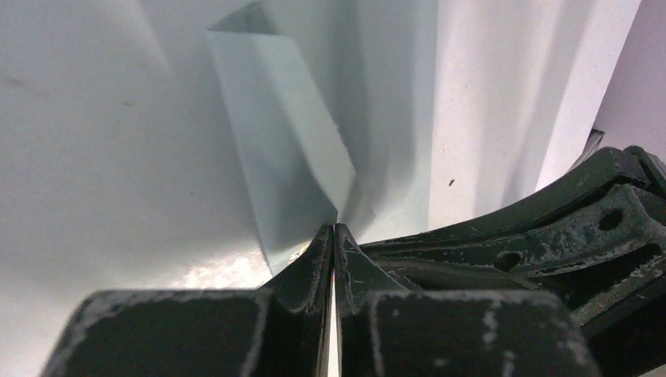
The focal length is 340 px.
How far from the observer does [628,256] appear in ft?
0.330

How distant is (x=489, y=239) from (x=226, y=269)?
4.13 inches

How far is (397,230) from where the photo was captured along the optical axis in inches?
8.21

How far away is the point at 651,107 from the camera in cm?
48.6

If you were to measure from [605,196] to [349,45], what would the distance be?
0.102m

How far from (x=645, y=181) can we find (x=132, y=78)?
166 mm

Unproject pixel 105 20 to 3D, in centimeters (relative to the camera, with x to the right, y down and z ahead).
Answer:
(-5.1, -3.7, 7.4)

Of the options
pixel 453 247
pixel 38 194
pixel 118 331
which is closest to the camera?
pixel 118 331

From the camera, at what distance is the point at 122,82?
81mm

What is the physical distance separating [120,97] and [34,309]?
0.061 meters

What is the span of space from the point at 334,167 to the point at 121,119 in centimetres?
8.1

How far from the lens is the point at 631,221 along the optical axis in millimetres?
100

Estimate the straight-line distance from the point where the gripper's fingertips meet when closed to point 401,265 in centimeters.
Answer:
3.7

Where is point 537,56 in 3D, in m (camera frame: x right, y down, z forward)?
(0.147, -0.096, 0.244)

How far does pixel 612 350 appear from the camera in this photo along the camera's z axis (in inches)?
4.23

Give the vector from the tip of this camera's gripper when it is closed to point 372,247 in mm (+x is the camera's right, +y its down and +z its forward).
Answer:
(20, 10, 19)

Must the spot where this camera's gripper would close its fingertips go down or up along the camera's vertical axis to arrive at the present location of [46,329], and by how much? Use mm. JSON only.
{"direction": "down", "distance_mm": 20}

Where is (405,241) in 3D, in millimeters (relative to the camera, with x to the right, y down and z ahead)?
(33, 25, 161)

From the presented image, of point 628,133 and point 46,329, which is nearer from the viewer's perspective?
point 46,329

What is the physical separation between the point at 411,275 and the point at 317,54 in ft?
0.336

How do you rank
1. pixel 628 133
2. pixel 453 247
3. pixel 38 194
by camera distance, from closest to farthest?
pixel 38 194, pixel 453 247, pixel 628 133

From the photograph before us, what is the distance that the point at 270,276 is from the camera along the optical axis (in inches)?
5.79

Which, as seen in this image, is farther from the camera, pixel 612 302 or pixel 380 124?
pixel 380 124

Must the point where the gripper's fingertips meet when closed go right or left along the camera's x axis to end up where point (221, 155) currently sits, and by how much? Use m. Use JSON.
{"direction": "left", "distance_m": 0.035}

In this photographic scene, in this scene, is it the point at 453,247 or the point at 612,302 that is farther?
the point at 453,247

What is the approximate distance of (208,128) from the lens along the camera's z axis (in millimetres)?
100

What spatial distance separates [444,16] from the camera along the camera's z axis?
0.153 metres
